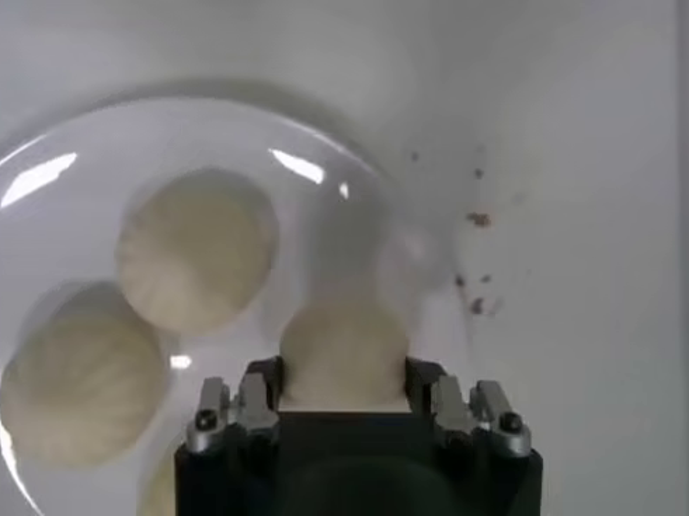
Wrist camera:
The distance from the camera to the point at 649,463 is 34.8 cm.
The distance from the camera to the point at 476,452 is 14.9 cm.
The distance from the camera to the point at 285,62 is 30.3 cm.
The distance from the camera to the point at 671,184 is 35.4 cm.
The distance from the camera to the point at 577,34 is 34.4 cm.
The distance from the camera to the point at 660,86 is 35.3 cm.
